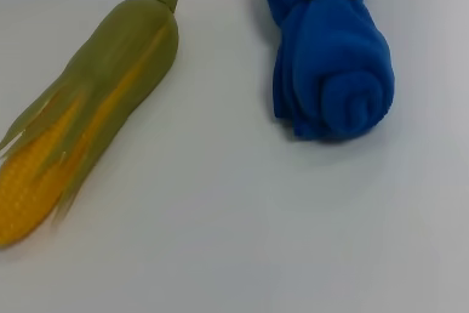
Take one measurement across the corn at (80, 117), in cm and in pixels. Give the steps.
True size: about 4.6 cm
Edges: (48, 88), (109, 143)
Size in the image = sqrt((109 - 48)^2 + (143 - 88)^2) = 82 px
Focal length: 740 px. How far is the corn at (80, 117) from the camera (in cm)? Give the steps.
Depth = focal length * true size / size in the image = 740 * 4.6 / 82 = 41.5 cm
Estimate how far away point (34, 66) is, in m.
0.492
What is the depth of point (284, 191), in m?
0.408
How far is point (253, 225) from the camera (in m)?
0.397
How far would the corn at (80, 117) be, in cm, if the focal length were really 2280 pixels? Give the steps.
Depth = focal length * true size / size in the image = 2280 * 4.6 / 82 = 127.9 cm
